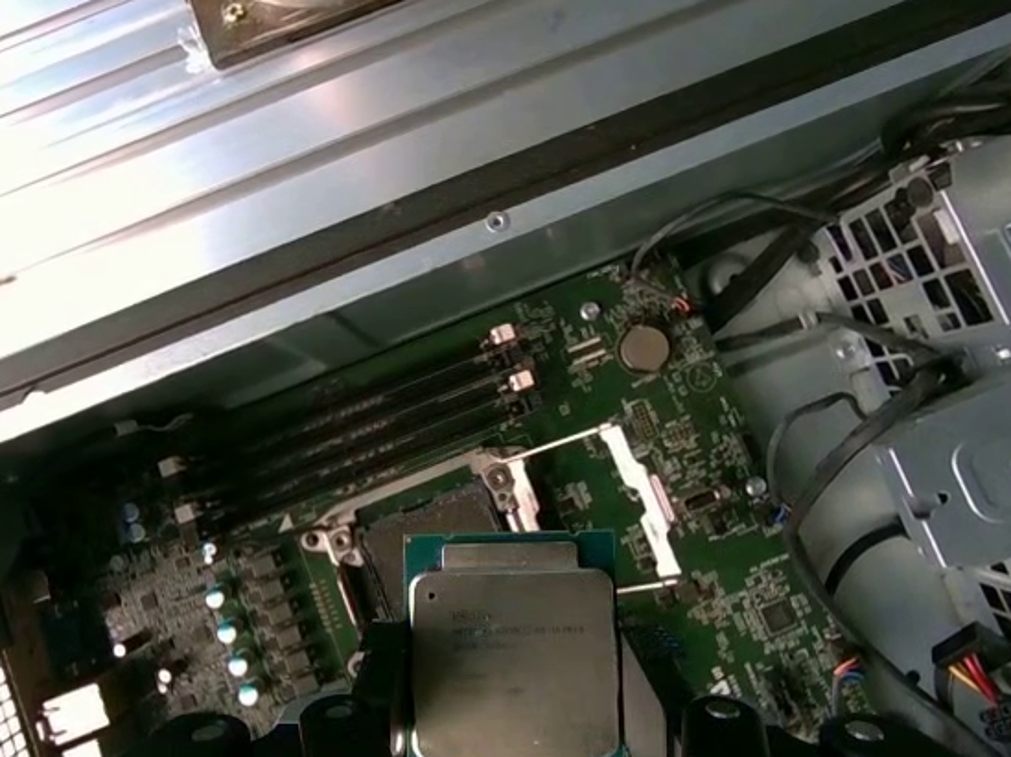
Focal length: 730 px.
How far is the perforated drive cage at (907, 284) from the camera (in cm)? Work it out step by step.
Actual span ≈ 5.5 cm
Edges: (869, 203), (932, 338)
Span in the image = √((932 - 869)² + (338 - 203)²) = 149 px
Depth = focal length × actual span / span in the image = 730 × 5.5 / 149 = 26.9 cm
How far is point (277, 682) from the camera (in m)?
0.301
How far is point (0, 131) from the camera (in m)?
0.335
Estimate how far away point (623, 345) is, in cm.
30.8
